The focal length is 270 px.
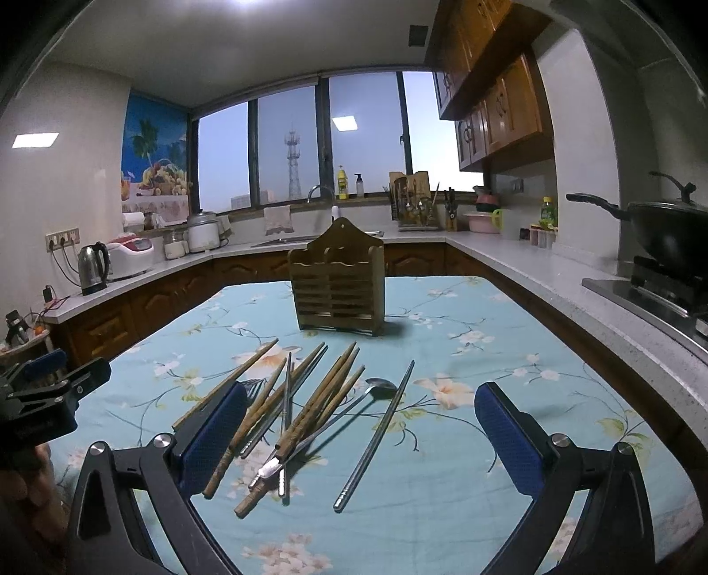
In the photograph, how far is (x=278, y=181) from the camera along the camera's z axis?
185.8 centimetres

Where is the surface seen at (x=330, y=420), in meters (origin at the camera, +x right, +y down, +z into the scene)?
(-0.025, 0.108, 0.232)

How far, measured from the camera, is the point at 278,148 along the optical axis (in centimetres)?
177.6

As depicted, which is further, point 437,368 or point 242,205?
point 242,205

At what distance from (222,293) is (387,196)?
1395 millimetres

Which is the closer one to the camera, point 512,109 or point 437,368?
point 437,368

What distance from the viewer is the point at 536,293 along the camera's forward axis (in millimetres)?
440

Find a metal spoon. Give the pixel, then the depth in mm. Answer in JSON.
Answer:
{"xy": [380, 383], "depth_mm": 272}

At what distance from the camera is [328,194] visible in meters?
1.797

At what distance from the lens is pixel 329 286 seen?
1.328 feet

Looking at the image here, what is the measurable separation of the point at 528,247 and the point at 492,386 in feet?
3.315

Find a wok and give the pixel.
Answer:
(664, 235)

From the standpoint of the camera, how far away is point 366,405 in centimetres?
25.4

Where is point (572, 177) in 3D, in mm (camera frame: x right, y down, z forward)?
(688, -402, 595)

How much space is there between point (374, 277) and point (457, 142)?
176.0 centimetres

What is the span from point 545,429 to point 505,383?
0.079 meters

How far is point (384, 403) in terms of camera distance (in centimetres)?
25.5

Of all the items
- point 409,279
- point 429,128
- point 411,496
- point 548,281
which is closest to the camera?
point 411,496

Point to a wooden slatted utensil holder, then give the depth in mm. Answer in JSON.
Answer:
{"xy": [339, 288], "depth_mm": 403}

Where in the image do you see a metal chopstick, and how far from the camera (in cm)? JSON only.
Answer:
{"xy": [376, 438], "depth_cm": 21.1}

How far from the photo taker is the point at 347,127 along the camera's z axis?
5.416ft
